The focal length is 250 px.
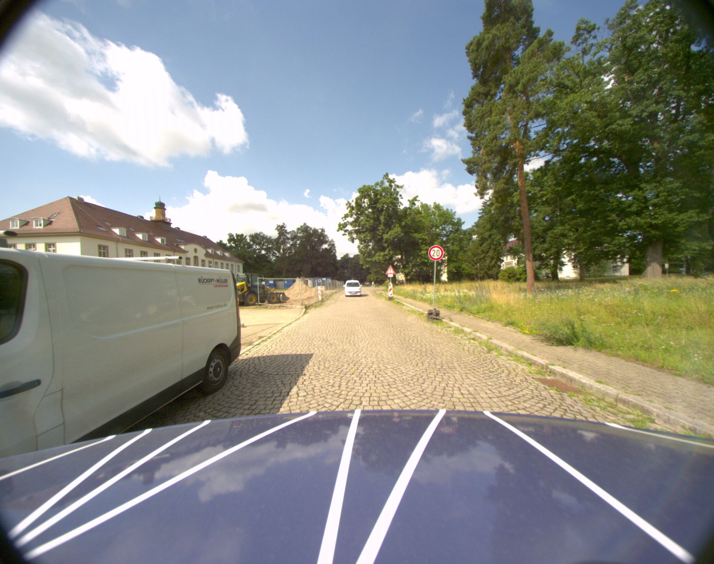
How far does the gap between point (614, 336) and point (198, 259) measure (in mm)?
71109

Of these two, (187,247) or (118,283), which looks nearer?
(118,283)

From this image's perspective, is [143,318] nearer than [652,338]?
Yes

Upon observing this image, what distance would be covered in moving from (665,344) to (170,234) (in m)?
74.5

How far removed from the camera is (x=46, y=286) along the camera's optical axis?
6.04ft

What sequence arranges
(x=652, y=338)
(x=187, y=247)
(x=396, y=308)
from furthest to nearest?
(x=187, y=247)
(x=396, y=308)
(x=652, y=338)

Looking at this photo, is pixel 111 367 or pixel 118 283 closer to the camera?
pixel 111 367

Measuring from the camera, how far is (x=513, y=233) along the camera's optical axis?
20.5 metres

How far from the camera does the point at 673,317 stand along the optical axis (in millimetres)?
7919

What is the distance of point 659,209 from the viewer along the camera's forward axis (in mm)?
22122

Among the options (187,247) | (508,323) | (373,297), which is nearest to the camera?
(508,323)

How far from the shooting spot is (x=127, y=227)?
46221 millimetres

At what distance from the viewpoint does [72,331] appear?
1970 mm

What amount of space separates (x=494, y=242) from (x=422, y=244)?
29.4 m

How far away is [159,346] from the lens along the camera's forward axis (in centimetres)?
278

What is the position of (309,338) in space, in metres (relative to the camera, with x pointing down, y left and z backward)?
(1.67, 1.54, -7.84)

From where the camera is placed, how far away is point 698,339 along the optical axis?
541cm

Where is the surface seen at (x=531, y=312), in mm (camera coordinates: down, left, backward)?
(1103, -6820, -9876)

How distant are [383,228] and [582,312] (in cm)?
3013

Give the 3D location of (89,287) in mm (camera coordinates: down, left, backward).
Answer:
(18, 2288, -2132)

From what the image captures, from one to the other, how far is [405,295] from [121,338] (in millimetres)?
22754

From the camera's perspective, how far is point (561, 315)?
9.11 metres

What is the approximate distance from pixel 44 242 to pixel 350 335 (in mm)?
51582
